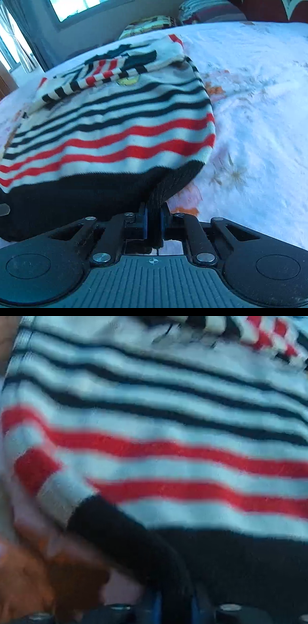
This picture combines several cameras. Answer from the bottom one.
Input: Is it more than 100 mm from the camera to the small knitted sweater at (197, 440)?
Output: yep
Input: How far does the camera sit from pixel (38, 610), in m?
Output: That's 0.141 m.
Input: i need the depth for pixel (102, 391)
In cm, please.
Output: Roughly 23.5 cm from the viewpoint.
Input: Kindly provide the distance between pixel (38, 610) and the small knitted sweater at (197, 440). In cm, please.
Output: Close to 14.4 cm.
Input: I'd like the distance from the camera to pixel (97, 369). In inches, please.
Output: About 9.8 in from the camera.
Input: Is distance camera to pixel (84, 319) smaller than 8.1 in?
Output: nope
